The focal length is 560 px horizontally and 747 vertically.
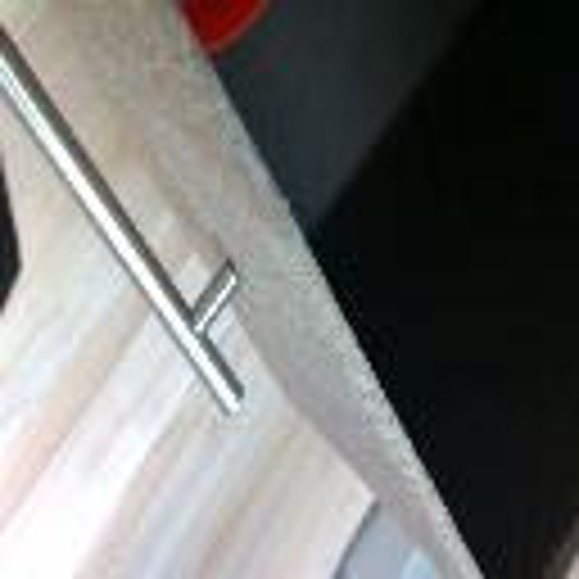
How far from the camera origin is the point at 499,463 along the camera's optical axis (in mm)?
258

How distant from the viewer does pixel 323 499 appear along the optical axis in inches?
27.05

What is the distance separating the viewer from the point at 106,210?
8.25 inches

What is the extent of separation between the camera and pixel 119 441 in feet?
1.832

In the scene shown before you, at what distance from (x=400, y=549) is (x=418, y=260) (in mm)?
447

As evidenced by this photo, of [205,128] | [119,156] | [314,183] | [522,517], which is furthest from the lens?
[119,156]

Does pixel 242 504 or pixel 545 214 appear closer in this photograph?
pixel 545 214

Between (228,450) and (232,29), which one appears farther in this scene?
(228,450)

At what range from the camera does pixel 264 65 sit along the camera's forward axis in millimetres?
323

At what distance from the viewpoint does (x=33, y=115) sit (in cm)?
19.7

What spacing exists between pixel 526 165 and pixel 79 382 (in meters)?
0.414

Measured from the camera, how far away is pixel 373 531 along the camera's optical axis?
2.348 ft

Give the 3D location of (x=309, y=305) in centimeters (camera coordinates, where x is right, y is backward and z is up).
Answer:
(0.5, -15.5, -0.4)

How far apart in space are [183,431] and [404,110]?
0.355 meters

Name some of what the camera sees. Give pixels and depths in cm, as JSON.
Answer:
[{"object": "silver handle", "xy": [124, 228], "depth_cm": 21.4}, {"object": "orange-red bowl", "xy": [223, 20], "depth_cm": 26.4}, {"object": "top drawer", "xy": [273, 273], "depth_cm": 17.4}]

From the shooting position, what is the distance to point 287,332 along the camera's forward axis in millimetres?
216

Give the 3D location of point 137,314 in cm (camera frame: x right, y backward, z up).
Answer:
(-14.9, -54.8, -1.9)

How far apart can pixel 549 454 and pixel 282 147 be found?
0.190 meters
